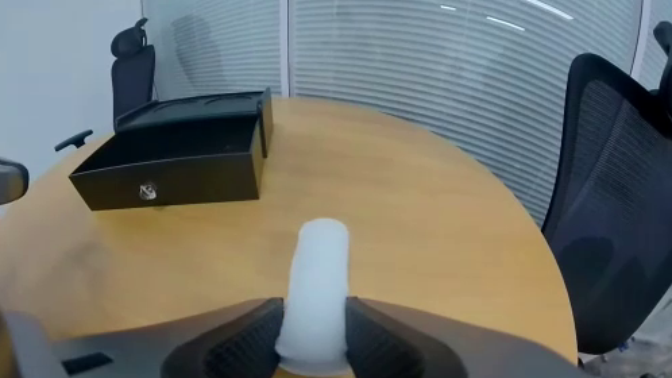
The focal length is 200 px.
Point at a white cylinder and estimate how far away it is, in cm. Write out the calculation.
Pixel: (316, 290)
Edges: (288, 290), (347, 292)
Span in pixels = √((347 - 288)² + (292 - 290)²) = 59 px
True span ≈ 3.1 cm
Distance from the camera = focal length · true span / span in pixels = 200 · 3.1 / 59 = 10.5 cm
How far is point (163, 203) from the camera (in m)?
0.20
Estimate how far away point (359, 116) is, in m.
0.50
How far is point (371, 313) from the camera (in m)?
0.08
